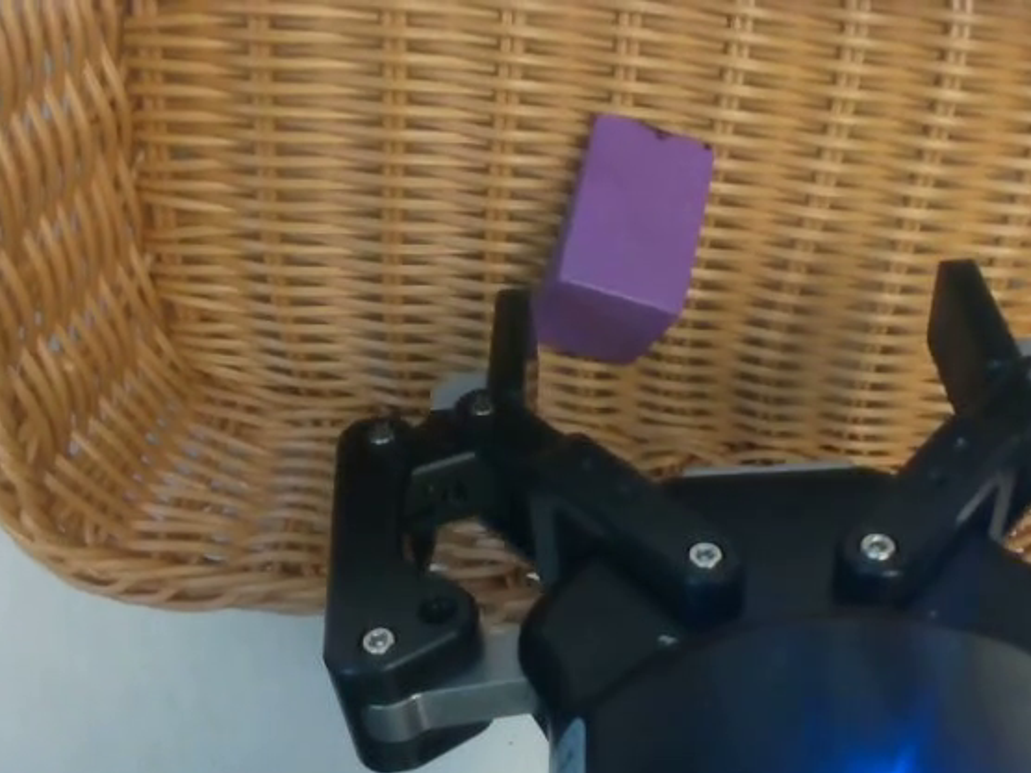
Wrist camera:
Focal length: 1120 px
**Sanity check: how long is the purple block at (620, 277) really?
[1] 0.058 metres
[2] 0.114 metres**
1

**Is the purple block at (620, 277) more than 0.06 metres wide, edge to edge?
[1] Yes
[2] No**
2

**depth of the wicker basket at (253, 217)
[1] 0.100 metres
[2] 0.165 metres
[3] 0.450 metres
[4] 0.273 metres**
4

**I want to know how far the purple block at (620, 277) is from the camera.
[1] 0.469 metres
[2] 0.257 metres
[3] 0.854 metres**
2

